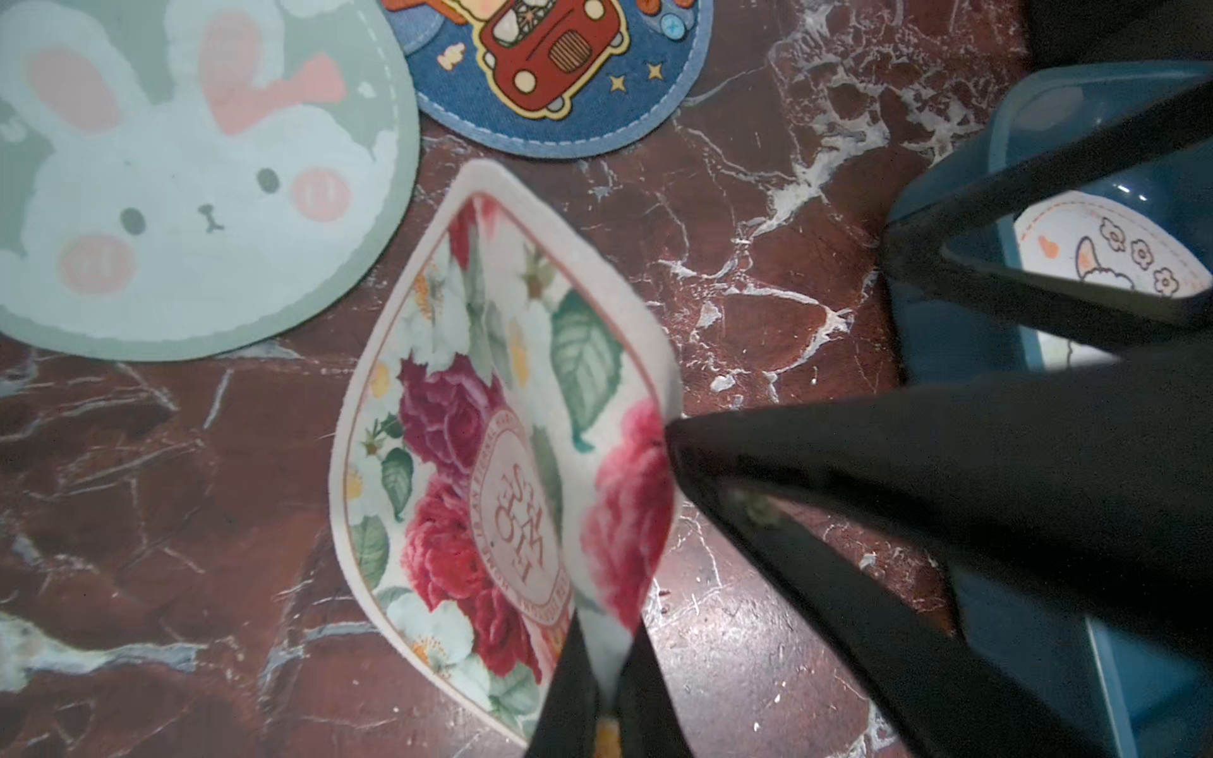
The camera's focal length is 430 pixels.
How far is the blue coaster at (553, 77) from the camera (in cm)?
20.3
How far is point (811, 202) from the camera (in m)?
0.228
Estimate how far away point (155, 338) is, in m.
0.153
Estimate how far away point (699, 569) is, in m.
0.196
